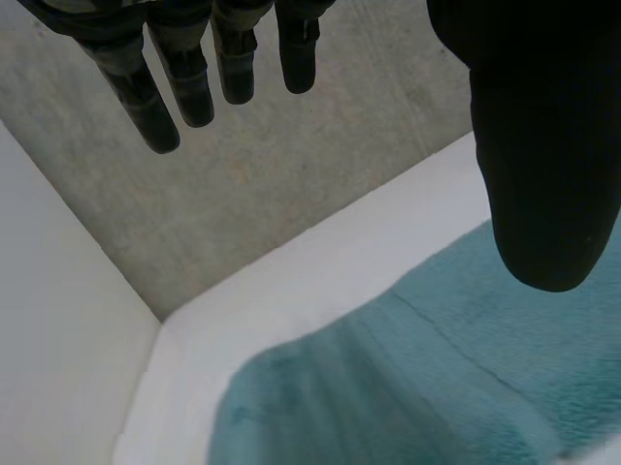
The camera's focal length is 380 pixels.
Find the depth of the spot at pixel (418, 190).
1) 123.3 cm
2) 51.6 cm
3) 33.4 cm
4) 79.7 cm
2
Find the depth of the spot at pixel (169, 189).
1) 122.4 cm
2) 60.2 cm
3) 29.6 cm
2
Find the depth of the spot at pixel (428, 230).
1) 87.2 cm
2) 40.9 cm
3) 59.8 cm
4) 127.3 cm
2
Find the depth of the spot at pixel (245, 124).
1) 42.5 cm
2) 60.0 cm
3) 84.9 cm
2
Find the depth of the spot at pixel (196, 172).
1) 90.1 cm
2) 60.4 cm
2
Find the depth of the spot at pixel (81, 447).
1) 47.1 cm
2) 33.6 cm
2
Where along the depth axis is the spot at pixel (275, 211), counting from the camera?
1) 98.1 cm
2) 42.4 cm
3) 64.5 cm
3
Measure the straight-line distance from the spot at pixel (428, 230) to the spot at pixel (196, 172).
1) 37.6 cm
2) 65.0 cm
3) 112.4 cm
1
